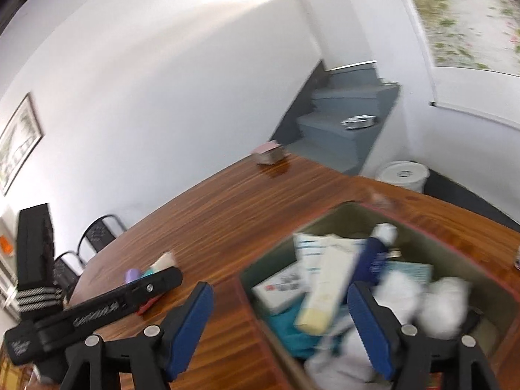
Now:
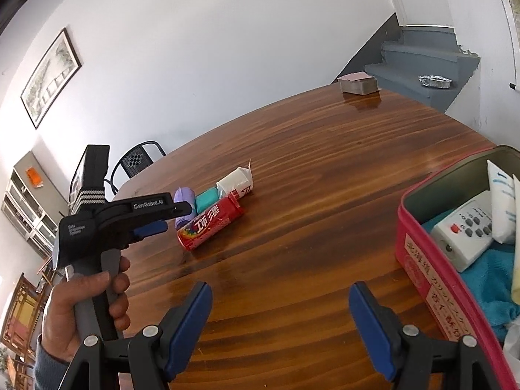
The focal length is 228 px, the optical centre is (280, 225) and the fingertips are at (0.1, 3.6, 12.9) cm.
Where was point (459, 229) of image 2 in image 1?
[273, 287]
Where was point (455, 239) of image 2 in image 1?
[267, 295]
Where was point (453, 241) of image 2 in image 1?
[265, 296]
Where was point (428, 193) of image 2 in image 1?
[261, 264]
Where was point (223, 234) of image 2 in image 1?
[159, 302]
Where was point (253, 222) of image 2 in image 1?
[177, 292]
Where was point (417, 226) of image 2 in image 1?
[242, 290]
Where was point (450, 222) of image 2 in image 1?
[267, 284]
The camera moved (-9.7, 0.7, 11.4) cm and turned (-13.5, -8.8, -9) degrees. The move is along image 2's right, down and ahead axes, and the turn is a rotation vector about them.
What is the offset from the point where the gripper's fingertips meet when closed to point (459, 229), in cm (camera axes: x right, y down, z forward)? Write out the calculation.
Match in image 1: (273, 287)
Lens distortion: too large to triangulate
Depth by eye ~ 11.9 cm
Right of the camera ~ 12.2 cm
Down from the camera ~ 0.3 cm
From the fingertips = (right, down, depth) - fingertips = (12.2, 0.3, 11.9) - (0.1, 3.6, 12.9) = (12.1, -3.3, -1.0) cm
Is that point where the fingertips would close? no
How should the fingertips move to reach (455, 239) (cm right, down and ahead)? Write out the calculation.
Match in image 1: (267, 295)
Lens distortion: too large to triangulate
Depth by eye ~ 11.5 cm
Right of the camera ~ 11.3 cm
Down from the camera ~ 0.9 cm
From the fingertips = (right, down, depth) - fingertips = (11.3, 0.9, 11.5) - (0.1, 3.6, 12.9) = (11.2, -2.7, -1.4) cm
Is that point where the fingertips would close? no
